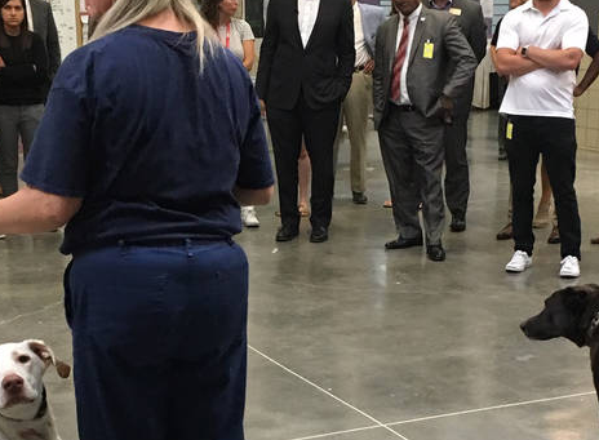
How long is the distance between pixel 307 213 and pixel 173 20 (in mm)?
5353

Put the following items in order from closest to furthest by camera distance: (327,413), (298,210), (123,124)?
(123,124) < (327,413) < (298,210)

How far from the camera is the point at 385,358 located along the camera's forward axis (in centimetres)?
434

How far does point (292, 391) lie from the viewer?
3.95 metres

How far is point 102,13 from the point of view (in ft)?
6.64

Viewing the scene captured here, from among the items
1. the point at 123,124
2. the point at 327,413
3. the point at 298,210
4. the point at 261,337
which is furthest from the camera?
the point at 298,210

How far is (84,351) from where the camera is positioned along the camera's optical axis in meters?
1.99

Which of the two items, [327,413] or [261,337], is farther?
[261,337]

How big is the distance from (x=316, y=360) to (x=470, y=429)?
36.8 inches

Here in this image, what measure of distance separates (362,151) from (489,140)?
13.9 ft

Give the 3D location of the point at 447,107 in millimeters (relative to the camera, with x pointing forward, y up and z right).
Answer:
(5959, 632, 838)

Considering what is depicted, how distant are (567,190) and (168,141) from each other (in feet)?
12.9

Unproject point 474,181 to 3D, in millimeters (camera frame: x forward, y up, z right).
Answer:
(8845, 325, 1481)

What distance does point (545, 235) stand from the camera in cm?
669

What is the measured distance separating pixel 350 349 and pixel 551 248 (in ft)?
7.53

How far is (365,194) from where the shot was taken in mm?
8301

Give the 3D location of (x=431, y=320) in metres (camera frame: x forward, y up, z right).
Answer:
(4.88, -0.47, 0.62)

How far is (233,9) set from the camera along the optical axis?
20.2ft

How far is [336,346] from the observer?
4.50 meters

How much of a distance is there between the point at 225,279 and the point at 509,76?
3.90 meters

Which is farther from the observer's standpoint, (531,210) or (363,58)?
(363,58)

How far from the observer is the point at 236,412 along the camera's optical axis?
6.99ft

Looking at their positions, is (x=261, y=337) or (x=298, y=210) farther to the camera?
(x=298, y=210)
